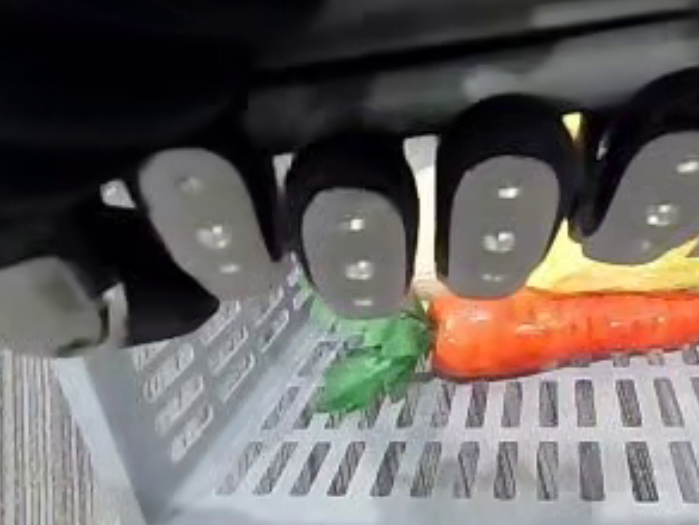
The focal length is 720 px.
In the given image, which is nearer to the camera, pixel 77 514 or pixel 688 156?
pixel 688 156

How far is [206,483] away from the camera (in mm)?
285

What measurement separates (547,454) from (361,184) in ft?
0.85

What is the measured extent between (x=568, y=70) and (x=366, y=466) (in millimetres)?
263

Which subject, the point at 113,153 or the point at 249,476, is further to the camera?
the point at 249,476

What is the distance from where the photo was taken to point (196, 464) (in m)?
0.29

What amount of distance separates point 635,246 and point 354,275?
3.5 cm

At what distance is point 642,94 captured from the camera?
76 millimetres

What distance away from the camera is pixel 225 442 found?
0.989 ft

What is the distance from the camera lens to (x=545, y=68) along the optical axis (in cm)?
7.4

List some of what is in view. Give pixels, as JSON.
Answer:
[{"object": "carrot", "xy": [588, 328]}, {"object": "basket", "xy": [552, 468]}]

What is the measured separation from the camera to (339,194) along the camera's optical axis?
81 millimetres

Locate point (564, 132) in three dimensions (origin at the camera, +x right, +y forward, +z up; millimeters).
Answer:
(23, 79, 14)

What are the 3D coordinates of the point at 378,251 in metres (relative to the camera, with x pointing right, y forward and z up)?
(0.004, 0.089, 0.001)

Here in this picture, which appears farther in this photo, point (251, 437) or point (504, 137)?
point (251, 437)

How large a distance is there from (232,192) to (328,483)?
0.788 ft

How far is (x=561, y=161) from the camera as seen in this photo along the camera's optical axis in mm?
79

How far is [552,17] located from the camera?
68mm
